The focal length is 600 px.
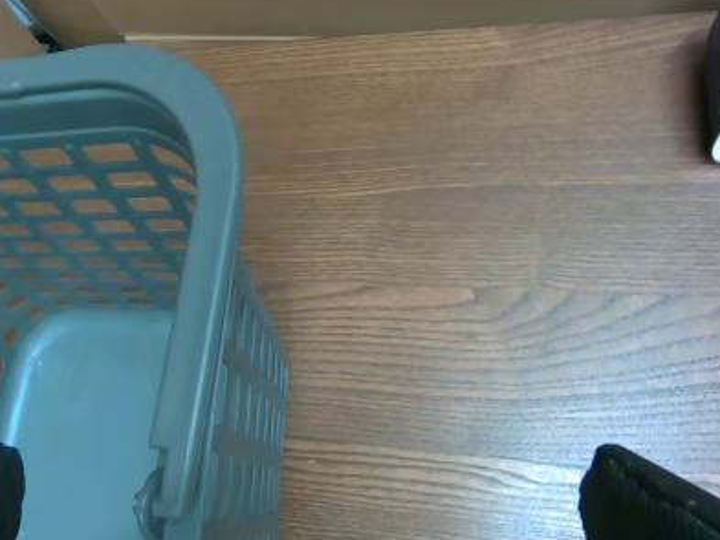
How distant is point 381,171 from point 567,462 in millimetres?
264

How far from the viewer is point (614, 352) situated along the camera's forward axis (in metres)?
0.439

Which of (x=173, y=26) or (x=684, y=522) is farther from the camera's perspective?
(x=173, y=26)

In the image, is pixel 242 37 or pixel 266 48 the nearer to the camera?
pixel 266 48

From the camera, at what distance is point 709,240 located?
0.459 m

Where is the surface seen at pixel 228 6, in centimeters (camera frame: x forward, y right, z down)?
(61.0, -13.9, -27.8)

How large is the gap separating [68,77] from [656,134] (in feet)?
1.449

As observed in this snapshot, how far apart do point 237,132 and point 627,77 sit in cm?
42.0

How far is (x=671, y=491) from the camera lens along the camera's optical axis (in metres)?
0.081

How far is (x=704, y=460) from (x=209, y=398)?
36.1cm

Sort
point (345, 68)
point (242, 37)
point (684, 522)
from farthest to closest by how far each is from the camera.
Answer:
point (242, 37) > point (345, 68) > point (684, 522)

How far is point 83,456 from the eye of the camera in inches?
17.34

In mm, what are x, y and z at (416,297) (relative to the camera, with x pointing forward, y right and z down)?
(471, 42, 21)

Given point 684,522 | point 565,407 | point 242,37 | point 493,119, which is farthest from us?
point 242,37

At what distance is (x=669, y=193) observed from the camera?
47.6 cm

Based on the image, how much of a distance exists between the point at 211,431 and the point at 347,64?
0.457 metres

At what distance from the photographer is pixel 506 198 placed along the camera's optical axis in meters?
0.492

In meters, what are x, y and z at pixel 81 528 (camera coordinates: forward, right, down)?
(0.423, -0.207, 0.192)

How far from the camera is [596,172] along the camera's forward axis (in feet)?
1.608

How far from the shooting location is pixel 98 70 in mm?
227

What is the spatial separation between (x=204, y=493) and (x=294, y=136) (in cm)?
41.3

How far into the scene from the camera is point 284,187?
1.716ft
